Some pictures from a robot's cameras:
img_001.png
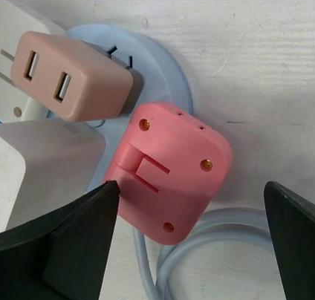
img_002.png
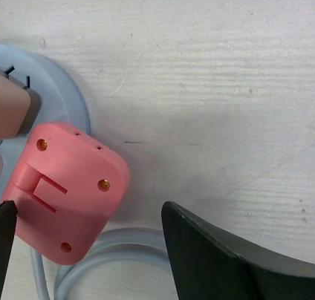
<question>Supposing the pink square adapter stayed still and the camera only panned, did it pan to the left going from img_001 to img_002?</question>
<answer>no</answer>
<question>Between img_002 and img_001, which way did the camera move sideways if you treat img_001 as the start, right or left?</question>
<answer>right</answer>
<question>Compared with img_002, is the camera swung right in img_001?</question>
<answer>no</answer>
